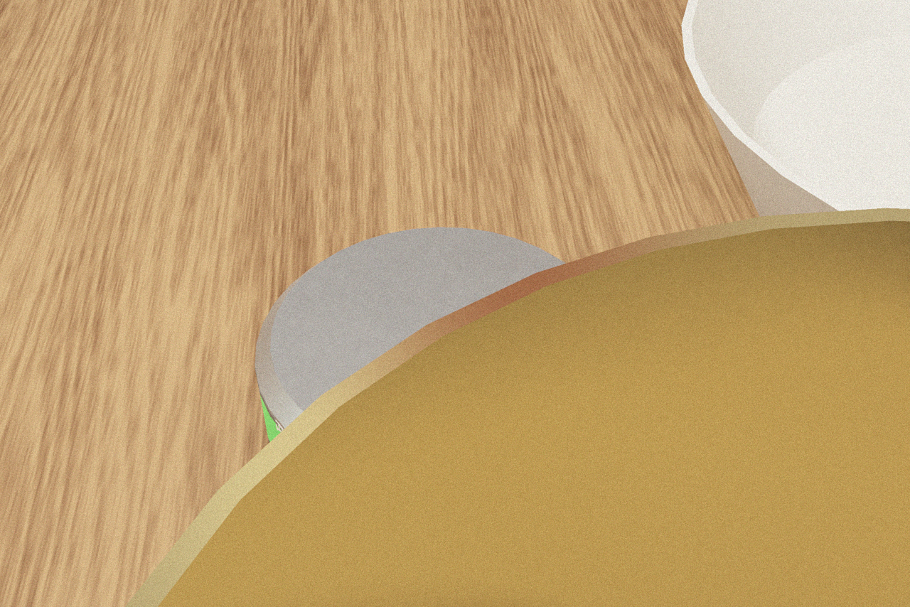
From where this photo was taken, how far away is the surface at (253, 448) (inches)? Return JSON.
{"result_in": 11.1}

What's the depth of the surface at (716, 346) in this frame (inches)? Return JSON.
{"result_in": 6.7}

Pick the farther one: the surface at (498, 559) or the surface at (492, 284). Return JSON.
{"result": "surface at (492, 284)"}

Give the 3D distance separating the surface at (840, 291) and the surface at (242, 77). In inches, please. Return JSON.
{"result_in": 11.8}

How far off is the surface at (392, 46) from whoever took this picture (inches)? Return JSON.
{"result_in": 17.2}

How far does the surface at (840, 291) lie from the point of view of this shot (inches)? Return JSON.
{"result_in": 6.6}

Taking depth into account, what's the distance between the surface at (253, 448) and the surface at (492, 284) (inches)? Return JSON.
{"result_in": 2.8}

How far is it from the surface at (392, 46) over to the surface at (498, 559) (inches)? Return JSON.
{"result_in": 11.6}

